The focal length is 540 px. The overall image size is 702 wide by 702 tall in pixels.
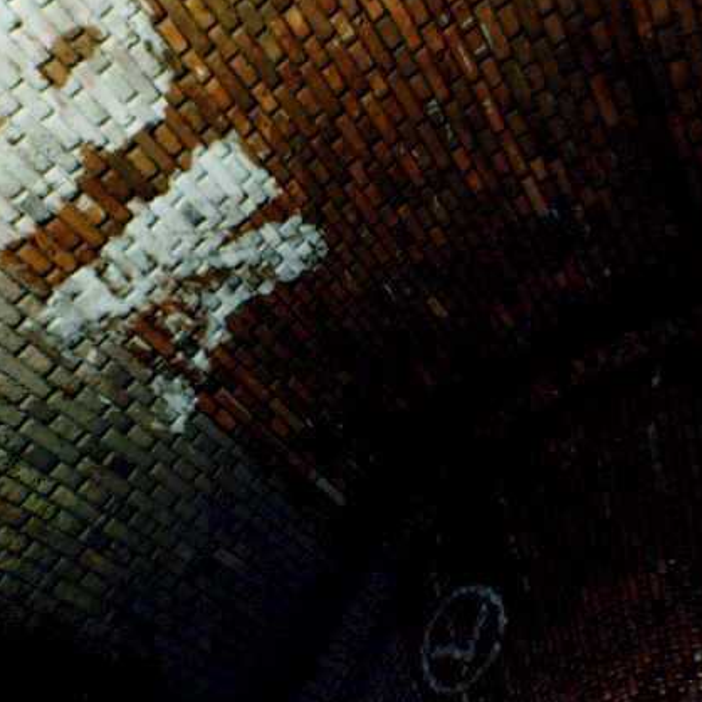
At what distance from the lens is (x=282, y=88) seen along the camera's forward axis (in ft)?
10.5

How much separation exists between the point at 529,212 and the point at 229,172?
189 cm

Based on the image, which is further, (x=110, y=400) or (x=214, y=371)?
(x=214, y=371)

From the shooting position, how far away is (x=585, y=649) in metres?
4.78

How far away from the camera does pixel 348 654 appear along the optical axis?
11.5ft

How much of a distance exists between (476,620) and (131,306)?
3.78 meters

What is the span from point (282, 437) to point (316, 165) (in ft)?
5.54

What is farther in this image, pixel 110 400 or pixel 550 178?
pixel 550 178

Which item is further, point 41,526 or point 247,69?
point 247,69

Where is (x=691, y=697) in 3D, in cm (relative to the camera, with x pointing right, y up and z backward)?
(333, -340, -464)

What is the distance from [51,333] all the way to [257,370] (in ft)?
3.62

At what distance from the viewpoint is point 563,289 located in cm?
386

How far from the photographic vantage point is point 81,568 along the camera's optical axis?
2822mm

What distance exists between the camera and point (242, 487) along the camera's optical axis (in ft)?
11.0

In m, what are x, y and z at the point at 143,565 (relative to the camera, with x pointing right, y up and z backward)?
(-1.15, -1.22, -3.00)

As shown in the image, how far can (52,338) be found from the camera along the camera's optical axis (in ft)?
9.28

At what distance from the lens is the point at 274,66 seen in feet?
10.4

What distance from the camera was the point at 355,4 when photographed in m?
3.06

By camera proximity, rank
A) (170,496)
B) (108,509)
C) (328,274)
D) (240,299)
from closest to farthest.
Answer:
(108,509)
(170,496)
(240,299)
(328,274)

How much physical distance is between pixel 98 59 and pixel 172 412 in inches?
70.4

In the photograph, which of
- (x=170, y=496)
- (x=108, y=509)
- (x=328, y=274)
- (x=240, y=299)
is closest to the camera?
(x=108, y=509)

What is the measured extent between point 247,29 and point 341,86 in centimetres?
54

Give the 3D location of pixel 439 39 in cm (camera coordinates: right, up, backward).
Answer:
(50, 166, -311)
